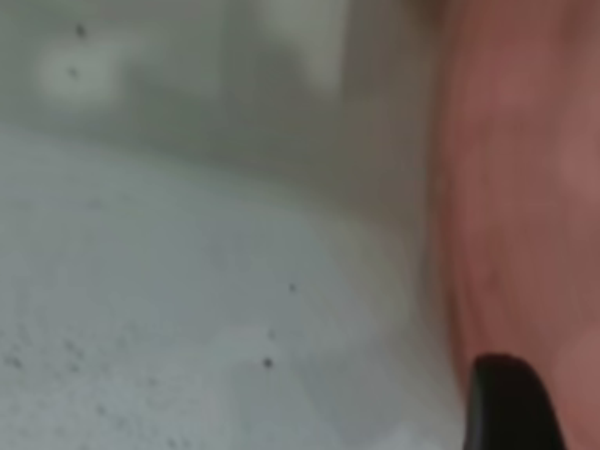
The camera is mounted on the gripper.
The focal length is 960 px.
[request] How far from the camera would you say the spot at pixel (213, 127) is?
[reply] Around 141 mm
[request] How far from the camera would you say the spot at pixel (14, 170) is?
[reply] Around 134 mm
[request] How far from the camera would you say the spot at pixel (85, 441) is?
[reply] Around 150 mm
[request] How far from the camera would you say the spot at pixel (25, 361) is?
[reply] Around 143 mm
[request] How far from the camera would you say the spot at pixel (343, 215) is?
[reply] Around 152 mm
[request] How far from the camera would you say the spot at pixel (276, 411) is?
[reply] Around 160 mm
